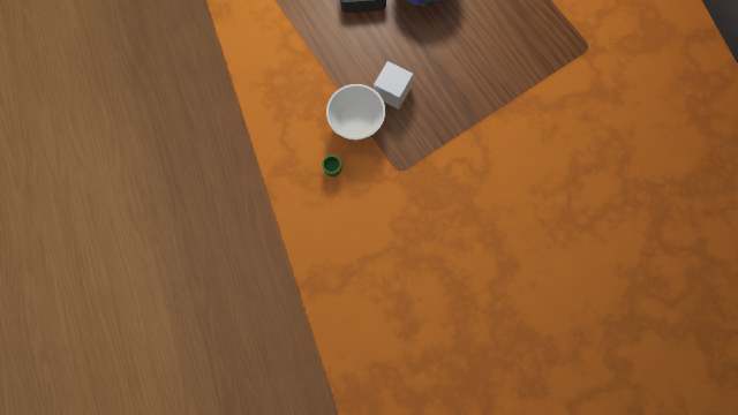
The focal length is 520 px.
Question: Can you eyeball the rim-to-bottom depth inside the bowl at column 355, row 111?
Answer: roughly 41 mm

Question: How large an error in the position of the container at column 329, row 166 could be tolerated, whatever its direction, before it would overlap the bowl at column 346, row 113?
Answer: roughly 35 mm

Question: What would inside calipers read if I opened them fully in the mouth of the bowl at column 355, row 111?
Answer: roughly 94 mm

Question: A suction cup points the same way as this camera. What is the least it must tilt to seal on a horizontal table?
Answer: roughly 13°

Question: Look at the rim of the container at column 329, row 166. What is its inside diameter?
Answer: roughly 27 mm

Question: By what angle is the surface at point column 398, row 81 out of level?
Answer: roughly 0°

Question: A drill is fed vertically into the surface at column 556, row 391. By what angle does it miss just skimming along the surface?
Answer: roughly 90°

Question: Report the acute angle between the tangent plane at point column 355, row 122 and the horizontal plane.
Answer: roughly 0°

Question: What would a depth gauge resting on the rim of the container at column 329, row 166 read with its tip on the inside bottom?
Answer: roughly 21 mm

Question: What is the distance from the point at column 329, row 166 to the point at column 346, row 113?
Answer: roughly 103 mm

